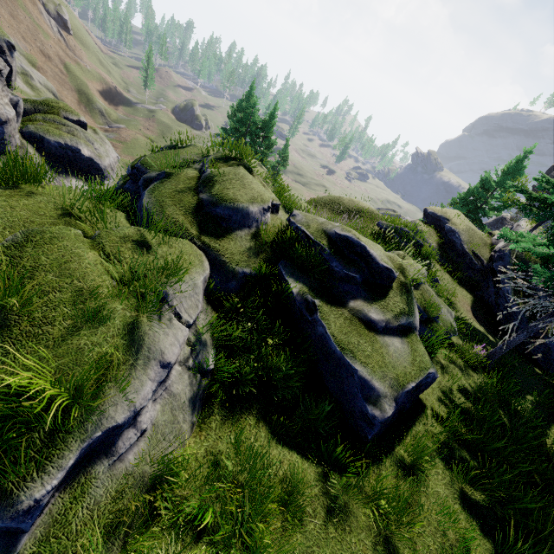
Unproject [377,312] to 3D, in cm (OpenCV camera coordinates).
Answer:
(253, 90, 695)

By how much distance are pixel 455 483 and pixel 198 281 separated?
6808 millimetres

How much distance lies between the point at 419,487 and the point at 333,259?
17.1 ft

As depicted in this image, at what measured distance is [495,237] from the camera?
18.7 metres

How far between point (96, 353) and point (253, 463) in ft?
10.00

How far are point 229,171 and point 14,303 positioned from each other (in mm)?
6526

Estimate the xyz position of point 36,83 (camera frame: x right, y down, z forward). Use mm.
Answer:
(-42357, -34114, 48844)

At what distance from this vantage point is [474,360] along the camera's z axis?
937 centimetres

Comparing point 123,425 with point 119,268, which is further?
point 119,268

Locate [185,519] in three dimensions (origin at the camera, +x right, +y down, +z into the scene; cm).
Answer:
(-119, 315, 360)

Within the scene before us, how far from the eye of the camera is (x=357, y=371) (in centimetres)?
579

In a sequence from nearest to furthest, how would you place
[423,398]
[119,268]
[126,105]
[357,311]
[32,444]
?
[32,444]
[119,268]
[357,311]
[423,398]
[126,105]

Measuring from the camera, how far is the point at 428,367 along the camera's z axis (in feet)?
22.1

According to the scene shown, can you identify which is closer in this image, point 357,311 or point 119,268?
point 119,268

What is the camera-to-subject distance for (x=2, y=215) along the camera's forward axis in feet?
14.3

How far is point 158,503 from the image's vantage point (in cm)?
372

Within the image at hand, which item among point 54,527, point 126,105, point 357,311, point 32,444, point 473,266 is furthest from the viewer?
point 126,105

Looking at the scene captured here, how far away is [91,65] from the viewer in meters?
65.4

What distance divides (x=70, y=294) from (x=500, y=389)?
12039 mm

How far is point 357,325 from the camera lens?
22.0ft

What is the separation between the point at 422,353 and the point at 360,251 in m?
3.06

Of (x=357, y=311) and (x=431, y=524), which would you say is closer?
(x=431, y=524)

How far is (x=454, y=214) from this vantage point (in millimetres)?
21391
